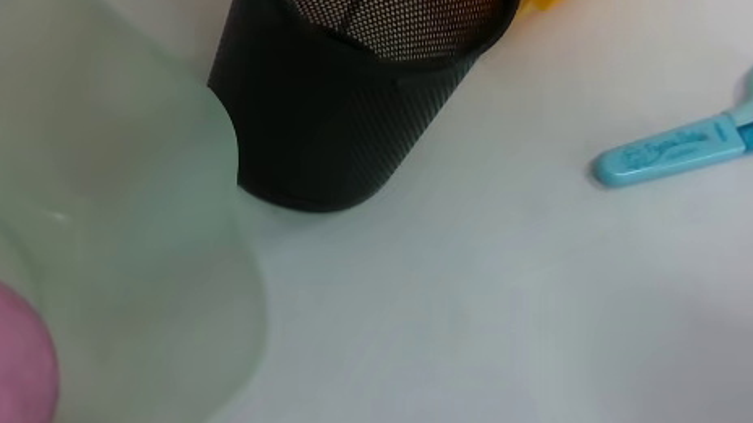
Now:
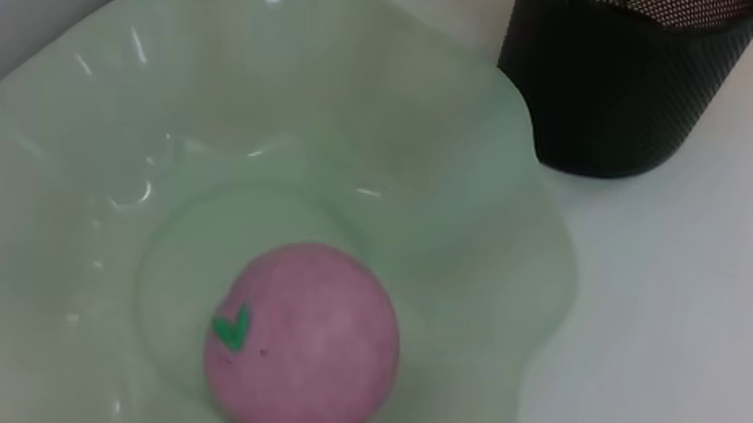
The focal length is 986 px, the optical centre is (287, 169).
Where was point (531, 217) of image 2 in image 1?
[223, 253]
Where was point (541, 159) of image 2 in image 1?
[243, 186]
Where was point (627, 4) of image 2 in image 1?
[346, 30]
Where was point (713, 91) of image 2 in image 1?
[421, 132]
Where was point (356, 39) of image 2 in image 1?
[46, 31]
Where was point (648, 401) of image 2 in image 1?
out of view
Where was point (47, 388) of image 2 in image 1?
out of view
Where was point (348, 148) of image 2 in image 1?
[28, 156]
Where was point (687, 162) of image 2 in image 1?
[391, 202]
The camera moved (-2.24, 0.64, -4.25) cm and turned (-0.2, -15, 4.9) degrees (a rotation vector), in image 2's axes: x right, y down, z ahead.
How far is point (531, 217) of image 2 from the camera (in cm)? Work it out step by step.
Same point in image 1: (223, 253)
Lens distortion: small
Corrected for the turn = (223, 253) rotated by (0.2, 15, -4.9) degrees = (491, 245)
Shift in x = 491 − 531 = -40 px
Pixels from centre = 491 − 287 = 204 px
Depth = (focal length × move right − pixels from centre × move ahead) / shift = (986 × (-2.24) − 204 × (-4.25)) / (-40) = (-2208.64 − (-867)) / (-40) = -1341.64 / (-40) = 33.5 cm
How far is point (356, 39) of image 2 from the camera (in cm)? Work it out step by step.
Same point in image 1: (46, 31)
Lens distortion: small
Corrected for the turn = (46, 31) rotated by (0.2, 15, -4.9) degrees = (298, 41)
Shift in x = 298 − 356 = -58 px
Pixels from centre = 298 − 287 = 11 px
Depth = (focal length × move right − pixels from centre × move ahead) / shift = (986 × (-2.24) − 11 × (-4.25)) / (-58) = (-2208.64 − (-46.75)) / (-58) = -2161.89 / (-58) = 37.3 cm
